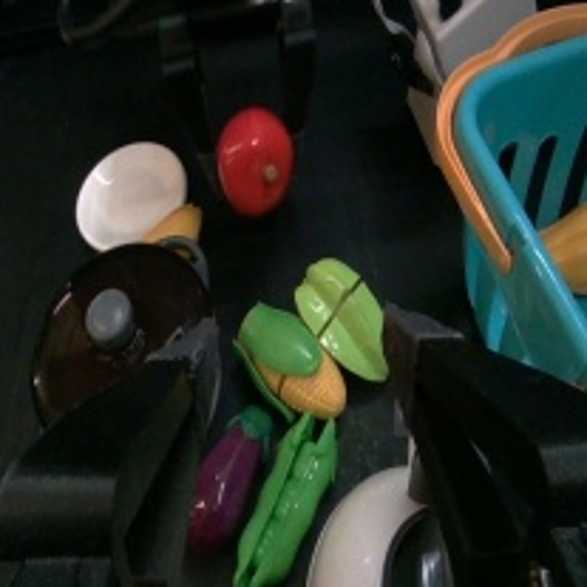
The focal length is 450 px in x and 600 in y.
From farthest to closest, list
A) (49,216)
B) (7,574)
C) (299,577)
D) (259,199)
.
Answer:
(49,216)
(259,199)
(299,577)
(7,574)

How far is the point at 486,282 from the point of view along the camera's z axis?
0.278 meters

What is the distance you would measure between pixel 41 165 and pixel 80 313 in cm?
23.5

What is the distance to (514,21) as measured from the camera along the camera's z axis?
318mm

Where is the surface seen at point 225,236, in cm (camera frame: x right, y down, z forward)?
(-5.9, -3.7, 38.6)

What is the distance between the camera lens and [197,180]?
16.45 inches

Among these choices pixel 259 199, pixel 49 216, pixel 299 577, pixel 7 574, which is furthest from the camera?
pixel 49 216

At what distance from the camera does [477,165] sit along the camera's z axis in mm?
232

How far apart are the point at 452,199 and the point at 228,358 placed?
0.218 meters

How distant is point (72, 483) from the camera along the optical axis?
71mm

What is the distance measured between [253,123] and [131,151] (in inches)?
6.58

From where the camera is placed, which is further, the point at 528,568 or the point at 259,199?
the point at 259,199

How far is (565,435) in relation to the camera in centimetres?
7.6

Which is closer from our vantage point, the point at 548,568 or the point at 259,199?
the point at 548,568

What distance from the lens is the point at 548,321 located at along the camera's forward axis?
0.649 feet

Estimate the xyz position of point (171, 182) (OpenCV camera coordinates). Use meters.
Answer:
(-0.113, -0.077, 0.406)

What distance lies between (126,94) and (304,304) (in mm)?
311

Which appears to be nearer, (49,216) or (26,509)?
(26,509)

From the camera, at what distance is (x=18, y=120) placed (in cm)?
47.8

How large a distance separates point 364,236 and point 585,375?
0.700 ft

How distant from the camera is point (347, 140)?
429 mm

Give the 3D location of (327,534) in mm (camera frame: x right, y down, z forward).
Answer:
(18, 99, 247)
